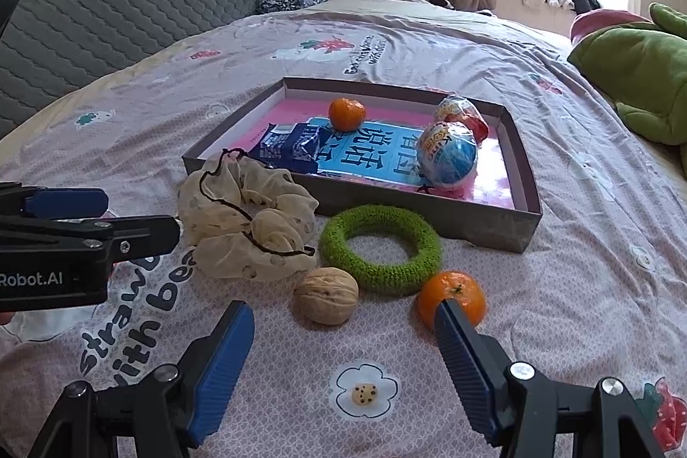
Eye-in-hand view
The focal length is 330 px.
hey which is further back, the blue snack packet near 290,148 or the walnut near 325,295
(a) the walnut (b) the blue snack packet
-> (b)
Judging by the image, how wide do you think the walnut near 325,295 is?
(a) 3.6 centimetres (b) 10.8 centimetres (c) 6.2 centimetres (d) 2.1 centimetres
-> (a)
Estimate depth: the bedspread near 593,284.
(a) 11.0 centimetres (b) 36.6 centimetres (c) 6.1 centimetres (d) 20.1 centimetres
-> (d)
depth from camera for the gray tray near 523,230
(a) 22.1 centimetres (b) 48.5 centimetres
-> (a)
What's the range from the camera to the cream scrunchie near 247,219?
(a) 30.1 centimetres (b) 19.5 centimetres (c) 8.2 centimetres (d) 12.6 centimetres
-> (b)
